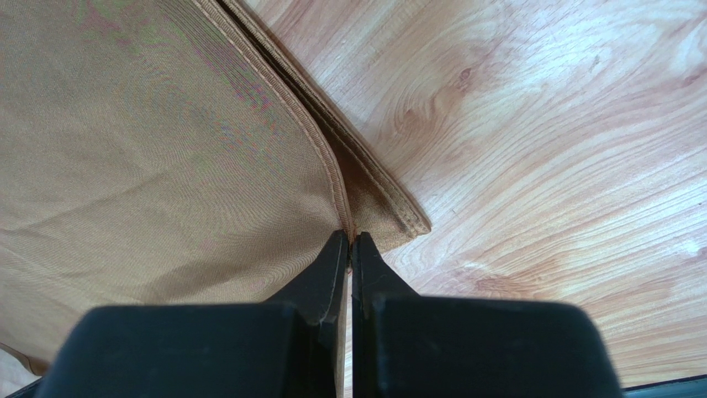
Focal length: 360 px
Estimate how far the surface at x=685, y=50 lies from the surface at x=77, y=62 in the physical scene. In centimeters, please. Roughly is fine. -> approx. 21 cm
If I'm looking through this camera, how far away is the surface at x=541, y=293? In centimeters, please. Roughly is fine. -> approx. 17 cm
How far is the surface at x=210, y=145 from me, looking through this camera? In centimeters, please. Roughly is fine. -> approx. 16 cm
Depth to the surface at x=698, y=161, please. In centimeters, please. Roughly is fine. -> approx. 12 cm
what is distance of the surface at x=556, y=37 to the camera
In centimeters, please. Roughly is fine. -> approx. 10 cm
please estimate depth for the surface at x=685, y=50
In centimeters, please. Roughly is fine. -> approx. 10 cm
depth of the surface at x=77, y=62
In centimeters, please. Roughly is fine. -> approx. 15 cm
